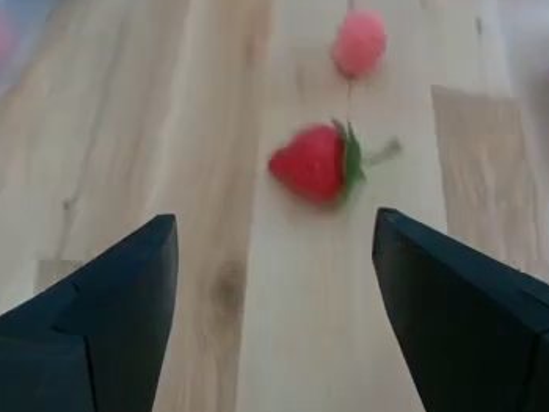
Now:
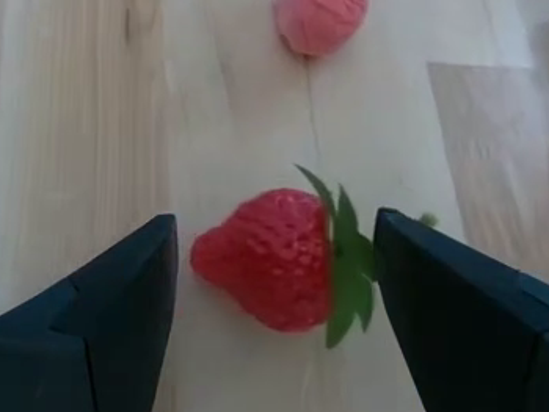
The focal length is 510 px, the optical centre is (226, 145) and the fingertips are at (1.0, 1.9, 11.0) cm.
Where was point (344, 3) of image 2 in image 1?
[370, 41]
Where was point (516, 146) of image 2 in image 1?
[491, 144]
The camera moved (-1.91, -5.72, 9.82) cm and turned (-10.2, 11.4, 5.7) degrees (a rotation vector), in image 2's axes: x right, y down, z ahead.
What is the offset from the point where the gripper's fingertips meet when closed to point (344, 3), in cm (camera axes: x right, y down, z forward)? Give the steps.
In image 1: (370, 41)
Lens distortion: small
With the camera's turn undone = (370, 41) rotated by (10.2, -11.4, -5.7) degrees = (254, -62)
Disparity in x = 254 - 344 = -90 px
Pixels from centre = 254 - 226 = 28 px
Depth = (focal length * move right - pixels from centre * move ahead) / disparity = (510 * (-1.91) - 28 * 9.82) / (-90) = (-974.1 - 274.96) / (-90) = -1249.06 / (-90) = 13.9 cm
Right of the camera = (x - centre x) * depth / focal length = (344 - 226) * 13.9 / 510 = 3.2 cm
Down from the camera = (y - centre y) * depth / focal length = (3 - 145) * 13.9 / 510 = -3.9 cm
From the fingertips = (right, down, depth) - fingertips = (3.2, -3.9, 13.9) - (1.0, 1.9, 11.0) = (2.2, -5.8, 2.9) cm
Between the fingers? no
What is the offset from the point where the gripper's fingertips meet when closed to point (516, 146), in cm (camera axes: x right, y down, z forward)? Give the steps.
In image 1: (491, 144)
Lens distortion: small
With the camera's turn undone = (491, 144) rotated by (10.2, -11.4, -5.7) degrees = (371, 36)
Disparity in x = 371 - 516 = -145 px
Pixels from centre = 371 - 226 = 145 px
Depth = (focal length * move right - pixels from centre * move ahead) / disparity = (510 * (-1.91) - 145 * 9.82) / (-145) = (-974.1 - 1423.9) / (-145) = -2398 / (-145) = 16.5 cm
Right of the camera = (x - centre x) * depth / focal length = (516 - 226) * 16.5 / 510 = 9.4 cm
Down from the camera = (y - centre y) * depth / focal length = (146 - 145) * 16.5 / 510 = 0.0 cm
From the fingertips = (right, down, depth) - fingertips = (9.4, 0.0, 16.5) - (1.0, 1.9, 11.0) = (8.4, -1.9, 5.5) cm
Between the fingers? no
